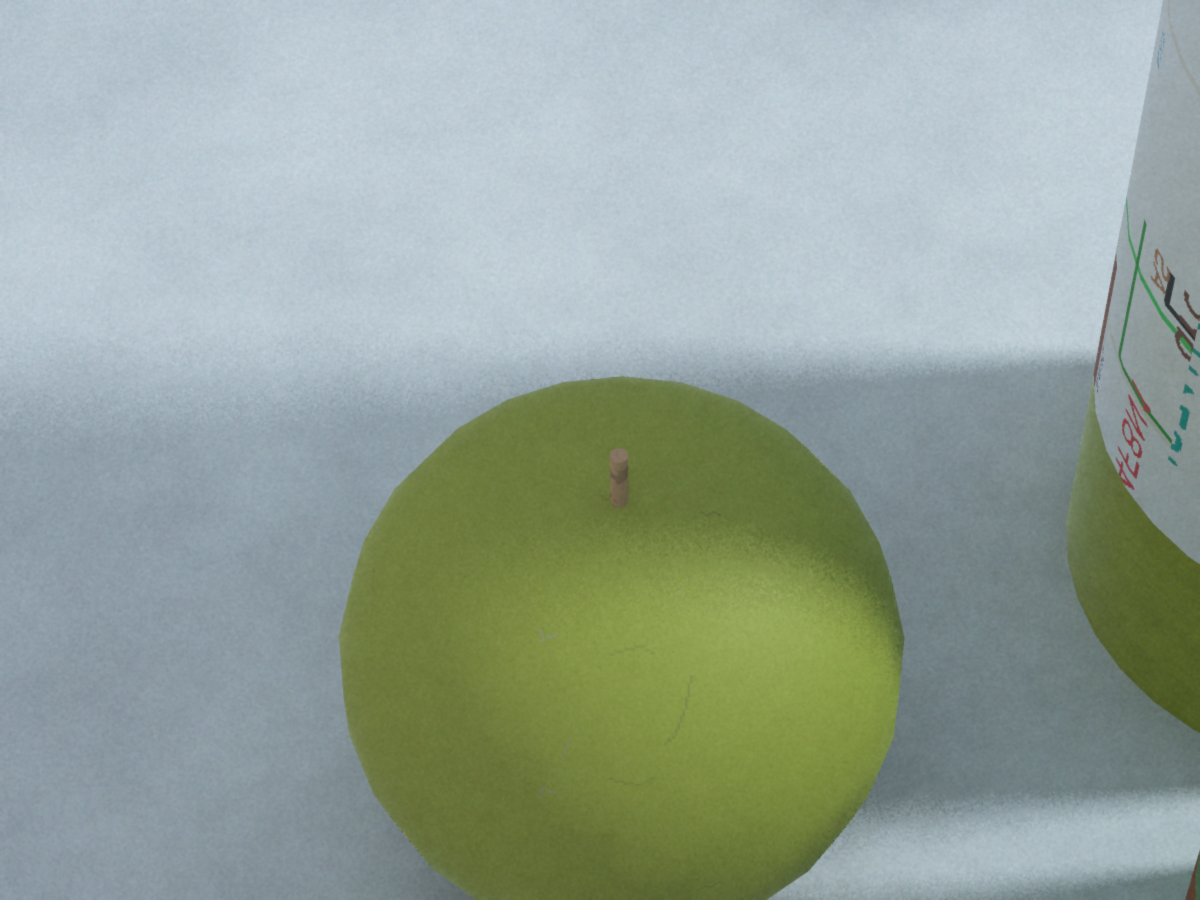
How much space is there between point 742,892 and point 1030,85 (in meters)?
0.205

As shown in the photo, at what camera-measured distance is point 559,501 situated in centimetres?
41.0

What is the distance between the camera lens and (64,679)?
19.06 inches

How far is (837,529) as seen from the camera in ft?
1.379

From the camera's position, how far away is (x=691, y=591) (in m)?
0.403

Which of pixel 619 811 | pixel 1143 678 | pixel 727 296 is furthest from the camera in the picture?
pixel 727 296

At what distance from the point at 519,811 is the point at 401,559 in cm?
4.0

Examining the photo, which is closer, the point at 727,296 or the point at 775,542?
the point at 775,542

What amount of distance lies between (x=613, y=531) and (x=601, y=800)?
0.120 ft

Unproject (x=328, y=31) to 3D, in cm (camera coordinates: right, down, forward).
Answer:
(-5.3, -8.1, 57.6)

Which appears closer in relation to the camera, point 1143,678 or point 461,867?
point 461,867

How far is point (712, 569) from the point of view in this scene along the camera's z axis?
40.5 cm

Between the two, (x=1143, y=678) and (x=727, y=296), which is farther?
(x=727, y=296)

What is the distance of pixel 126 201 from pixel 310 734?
12.4 centimetres

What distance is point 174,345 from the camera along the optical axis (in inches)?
20.77

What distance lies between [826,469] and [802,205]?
0.410 ft

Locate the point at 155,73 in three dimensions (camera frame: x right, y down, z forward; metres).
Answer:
(-0.085, -0.072, 0.569)

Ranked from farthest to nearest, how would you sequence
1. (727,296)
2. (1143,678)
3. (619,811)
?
1. (727,296)
2. (1143,678)
3. (619,811)

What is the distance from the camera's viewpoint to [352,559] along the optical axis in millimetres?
498

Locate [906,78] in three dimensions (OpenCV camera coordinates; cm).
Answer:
(5.8, -7.1, 56.6)

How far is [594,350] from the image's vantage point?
0.526 meters

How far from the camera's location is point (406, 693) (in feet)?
1.350

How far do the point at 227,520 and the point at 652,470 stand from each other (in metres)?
0.115
